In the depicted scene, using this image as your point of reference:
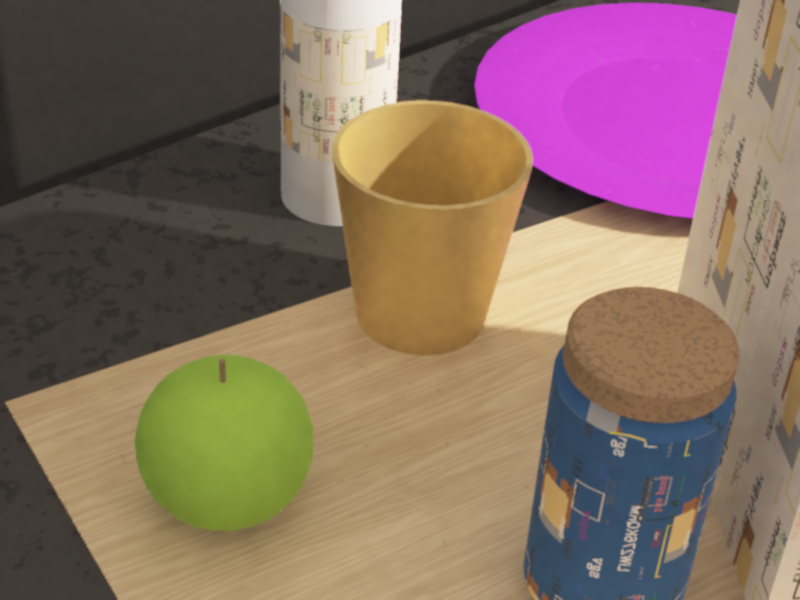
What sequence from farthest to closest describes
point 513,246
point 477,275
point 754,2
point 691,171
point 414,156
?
point 691,171, point 513,246, point 414,156, point 477,275, point 754,2

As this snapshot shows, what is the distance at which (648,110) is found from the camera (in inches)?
33.48

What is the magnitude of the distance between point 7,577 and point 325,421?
153mm

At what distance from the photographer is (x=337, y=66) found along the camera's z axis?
691 mm

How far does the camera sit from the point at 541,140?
803 millimetres

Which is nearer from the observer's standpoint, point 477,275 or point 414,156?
point 477,275

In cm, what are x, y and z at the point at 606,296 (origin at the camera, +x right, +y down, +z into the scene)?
(7.3, -0.1, 50.0)

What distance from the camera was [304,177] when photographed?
0.737 m

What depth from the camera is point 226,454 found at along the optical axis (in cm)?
53.4

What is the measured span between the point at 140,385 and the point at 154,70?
316mm

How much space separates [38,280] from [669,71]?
0.419 m

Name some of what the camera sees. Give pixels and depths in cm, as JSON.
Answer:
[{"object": "jar", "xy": [630, 447], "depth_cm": 47.4}]

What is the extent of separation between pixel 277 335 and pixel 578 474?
0.222m

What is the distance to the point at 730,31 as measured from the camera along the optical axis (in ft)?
3.010

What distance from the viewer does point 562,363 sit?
19.55 inches

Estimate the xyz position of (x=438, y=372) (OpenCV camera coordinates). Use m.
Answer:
(0.018, 0.034, 0.659)

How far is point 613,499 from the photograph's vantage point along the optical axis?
490mm

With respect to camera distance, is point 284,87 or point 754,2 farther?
point 284,87
